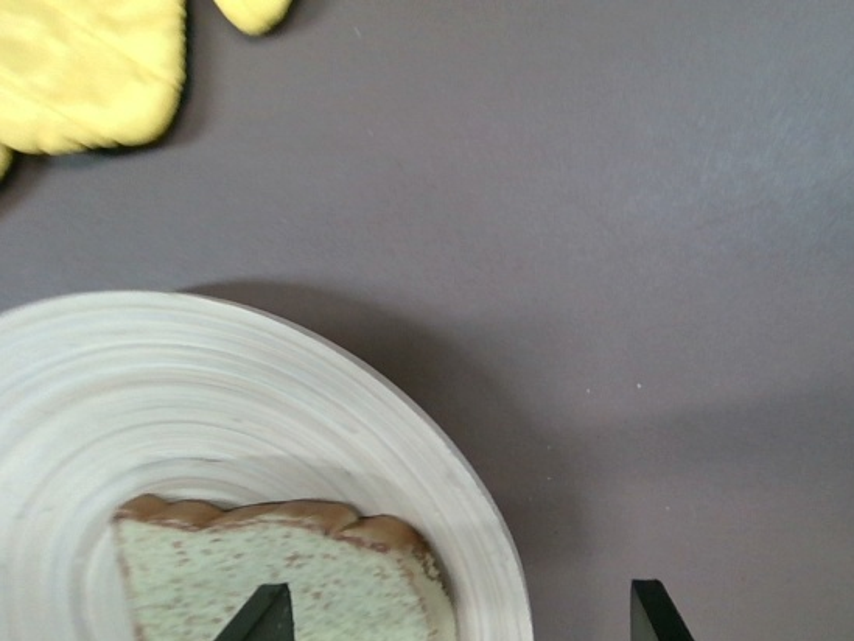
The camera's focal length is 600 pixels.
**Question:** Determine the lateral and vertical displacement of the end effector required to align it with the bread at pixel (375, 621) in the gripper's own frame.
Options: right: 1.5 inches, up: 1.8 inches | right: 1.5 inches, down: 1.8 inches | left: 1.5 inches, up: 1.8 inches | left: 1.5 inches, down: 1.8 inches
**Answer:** left: 1.5 inches, down: 1.8 inches

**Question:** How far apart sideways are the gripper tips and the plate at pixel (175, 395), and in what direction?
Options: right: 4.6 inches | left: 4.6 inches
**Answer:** left: 4.6 inches

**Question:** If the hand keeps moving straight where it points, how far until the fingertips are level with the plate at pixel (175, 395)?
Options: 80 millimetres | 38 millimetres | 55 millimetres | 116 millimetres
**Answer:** 80 millimetres

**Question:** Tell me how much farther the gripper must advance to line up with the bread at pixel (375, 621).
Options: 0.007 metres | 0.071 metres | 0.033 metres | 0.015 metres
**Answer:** 0.071 metres

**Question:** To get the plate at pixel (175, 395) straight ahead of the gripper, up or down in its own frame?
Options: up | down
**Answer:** up

